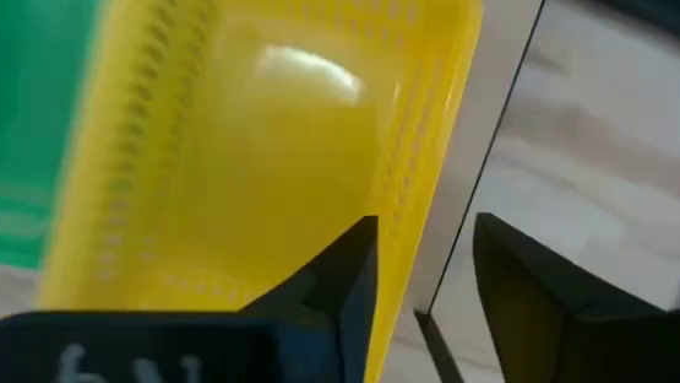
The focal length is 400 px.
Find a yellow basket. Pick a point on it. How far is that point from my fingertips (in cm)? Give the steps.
Where the fingertips would meet: pixel (426, 232), depth ≈ 10.9 cm
Yellow basket: pixel (283, 50), depth ≈ 19.1 cm
Ahead = object depth − fingertip depth = 19.1 − 10.9 = 8.2 cm
Right of the fingertips ≈ -6.1 cm
Down from the fingertips ≈ -7.3 cm
Total distance = √(ahead² + right² + down²) = √(8.2² + (-6.1)² + (-7.3)²) = 12.6 cm
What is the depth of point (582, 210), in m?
0.262
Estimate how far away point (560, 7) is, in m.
0.246
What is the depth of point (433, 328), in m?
0.259
